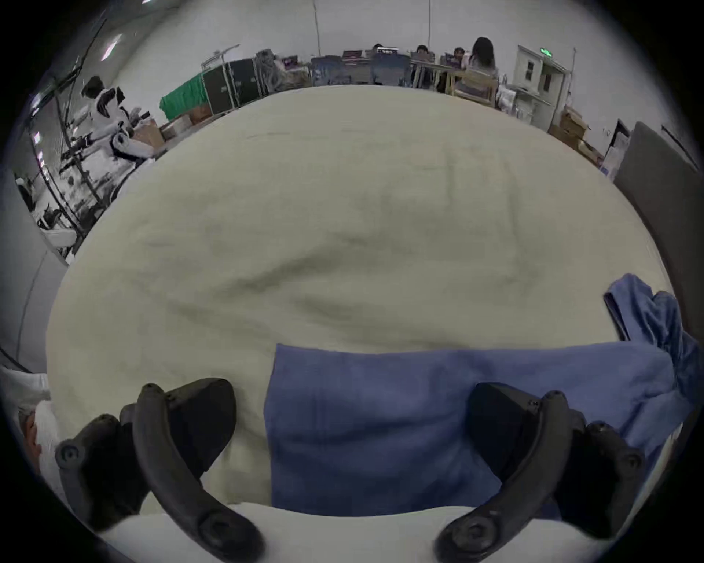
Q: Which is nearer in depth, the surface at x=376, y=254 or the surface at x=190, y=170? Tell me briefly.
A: Looks like the surface at x=376, y=254.
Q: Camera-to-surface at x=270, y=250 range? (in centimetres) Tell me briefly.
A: Its depth is about 12.8 cm.
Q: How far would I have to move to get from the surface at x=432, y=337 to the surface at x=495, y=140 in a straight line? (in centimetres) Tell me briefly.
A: About 39.3 cm.
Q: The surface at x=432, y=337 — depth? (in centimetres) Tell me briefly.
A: Its depth is about 9.3 cm.
